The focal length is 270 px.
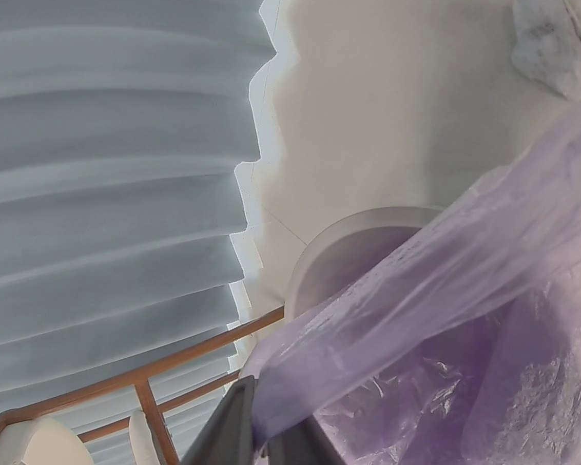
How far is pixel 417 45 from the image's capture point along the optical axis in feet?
0.942

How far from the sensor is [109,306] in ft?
1.754

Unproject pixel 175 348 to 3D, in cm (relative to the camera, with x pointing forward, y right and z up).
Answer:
(74.9, -36.0, -36.7)

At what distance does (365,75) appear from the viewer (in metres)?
0.358

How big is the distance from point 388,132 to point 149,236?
0.488 metres

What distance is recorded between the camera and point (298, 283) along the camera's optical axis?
0.204 m

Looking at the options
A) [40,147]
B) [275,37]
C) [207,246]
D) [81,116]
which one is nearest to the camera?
[40,147]

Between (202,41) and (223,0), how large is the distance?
0.130 m

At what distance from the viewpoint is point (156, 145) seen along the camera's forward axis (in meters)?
0.430

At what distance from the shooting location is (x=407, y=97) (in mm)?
322

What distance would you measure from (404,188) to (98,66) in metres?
0.529

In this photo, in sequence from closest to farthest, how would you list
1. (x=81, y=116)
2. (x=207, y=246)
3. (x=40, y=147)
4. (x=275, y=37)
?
1. (x=40, y=147)
2. (x=81, y=116)
3. (x=275, y=37)
4. (x=207, y=246)

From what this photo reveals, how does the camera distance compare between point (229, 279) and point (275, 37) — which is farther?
point (229, 279)

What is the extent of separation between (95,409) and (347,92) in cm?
112.3

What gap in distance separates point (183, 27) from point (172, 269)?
537mm

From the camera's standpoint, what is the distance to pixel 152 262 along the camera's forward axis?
615mm

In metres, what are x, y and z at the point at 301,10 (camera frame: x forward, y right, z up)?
(0.405, 0.027, 0.406)

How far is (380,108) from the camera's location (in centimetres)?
35.6

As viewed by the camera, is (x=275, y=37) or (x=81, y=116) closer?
(x=81, y=116)

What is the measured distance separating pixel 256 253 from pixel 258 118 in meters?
0.345

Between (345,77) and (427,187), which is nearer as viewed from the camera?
(427,187)

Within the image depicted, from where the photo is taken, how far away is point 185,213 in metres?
0.570

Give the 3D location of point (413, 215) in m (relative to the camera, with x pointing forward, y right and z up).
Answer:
(0.121, 0.059, 0.008)
